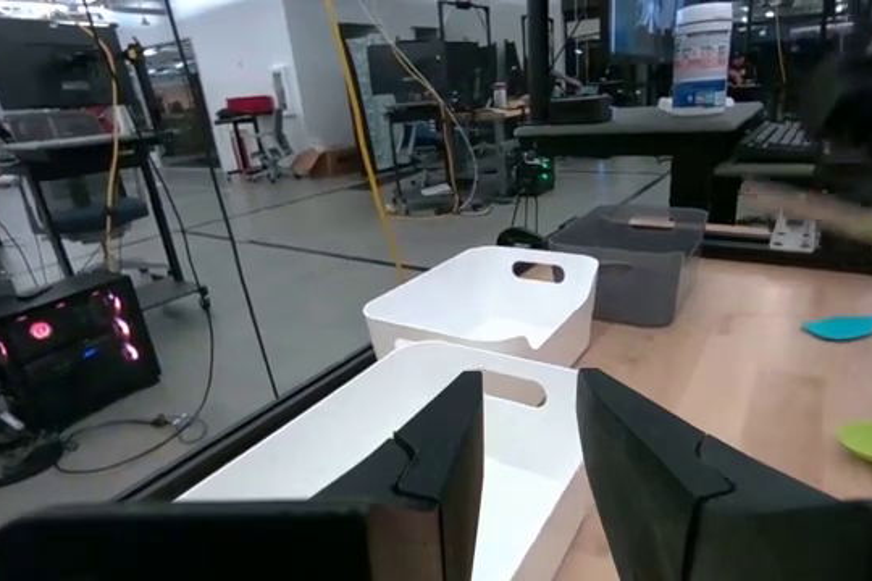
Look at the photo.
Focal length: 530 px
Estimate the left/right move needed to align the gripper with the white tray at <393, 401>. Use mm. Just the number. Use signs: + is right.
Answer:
-64
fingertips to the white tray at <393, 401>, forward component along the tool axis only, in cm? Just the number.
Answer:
19.2
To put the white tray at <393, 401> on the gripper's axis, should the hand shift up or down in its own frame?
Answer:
down
